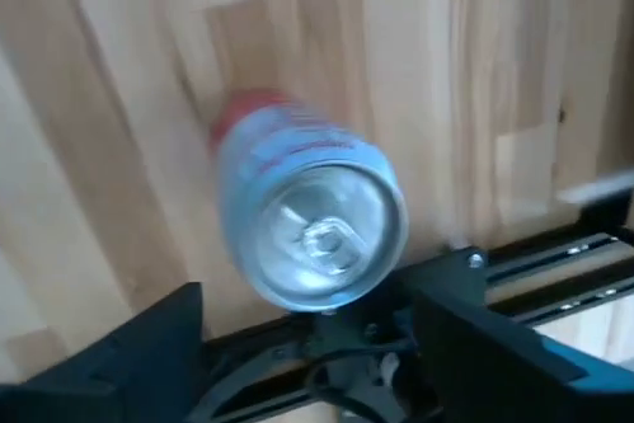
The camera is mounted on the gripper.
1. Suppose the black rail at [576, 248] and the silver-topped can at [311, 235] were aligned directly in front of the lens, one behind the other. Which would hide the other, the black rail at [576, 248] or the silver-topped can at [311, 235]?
the silver-topped can
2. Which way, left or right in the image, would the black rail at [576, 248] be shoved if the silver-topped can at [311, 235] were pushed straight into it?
right
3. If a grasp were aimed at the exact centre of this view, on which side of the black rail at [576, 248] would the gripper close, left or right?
left
